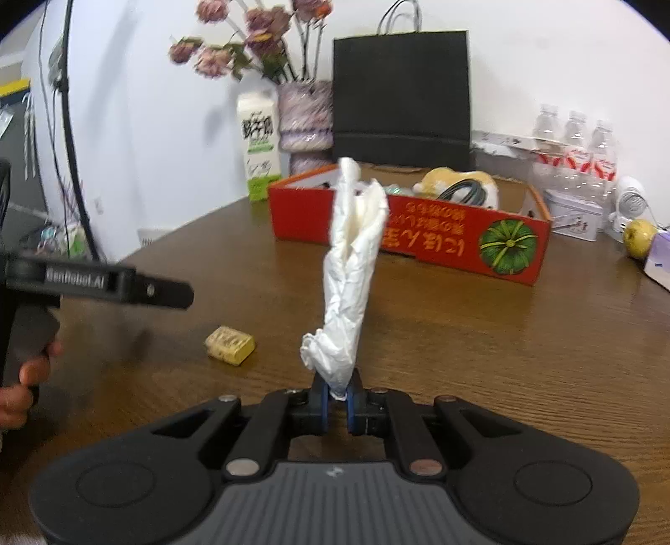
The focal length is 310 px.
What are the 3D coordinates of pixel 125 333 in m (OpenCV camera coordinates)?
(-0.192, 0.029, 0.236)

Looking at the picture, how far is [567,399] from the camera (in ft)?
0.502

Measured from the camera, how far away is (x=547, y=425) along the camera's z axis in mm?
141

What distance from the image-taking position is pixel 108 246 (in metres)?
1.304

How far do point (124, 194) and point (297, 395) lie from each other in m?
1.384

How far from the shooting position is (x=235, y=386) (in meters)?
0.186

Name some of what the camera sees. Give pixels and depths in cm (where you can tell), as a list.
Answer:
- crumpled white plastic bag [352,273]: 9.8 cm
- wooden table [482,336]: 21.5 cm
- yellow-green fruit [639,237]
- white tin [576,214]: 37.8 cm

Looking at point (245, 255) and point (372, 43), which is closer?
point (245, 255)

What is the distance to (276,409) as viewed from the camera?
0.269ft

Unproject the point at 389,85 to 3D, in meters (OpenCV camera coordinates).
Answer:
(0.090, -0.367, 0.429)

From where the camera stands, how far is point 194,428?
72mm

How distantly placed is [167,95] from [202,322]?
92.5cm

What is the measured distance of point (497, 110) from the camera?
45.7cm

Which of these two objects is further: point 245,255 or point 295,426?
point 245,255

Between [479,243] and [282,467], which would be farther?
[479,243]

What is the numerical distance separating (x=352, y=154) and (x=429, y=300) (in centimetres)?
38.0

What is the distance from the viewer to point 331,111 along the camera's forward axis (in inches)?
20.18

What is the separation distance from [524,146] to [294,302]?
16.27 inches
